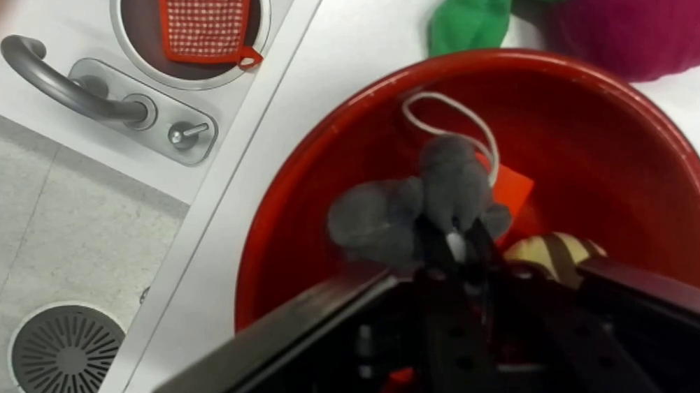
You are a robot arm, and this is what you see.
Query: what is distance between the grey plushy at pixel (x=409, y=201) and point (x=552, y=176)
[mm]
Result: 67
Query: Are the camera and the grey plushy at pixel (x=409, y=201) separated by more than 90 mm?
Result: yep
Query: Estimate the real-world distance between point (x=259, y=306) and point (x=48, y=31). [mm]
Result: 515
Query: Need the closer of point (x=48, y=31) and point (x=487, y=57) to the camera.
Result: point (x=487, y=57)
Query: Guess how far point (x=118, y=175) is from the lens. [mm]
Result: 1005
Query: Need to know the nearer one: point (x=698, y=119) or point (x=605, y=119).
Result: point (x=605, y=119)
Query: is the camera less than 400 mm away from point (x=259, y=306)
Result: yep
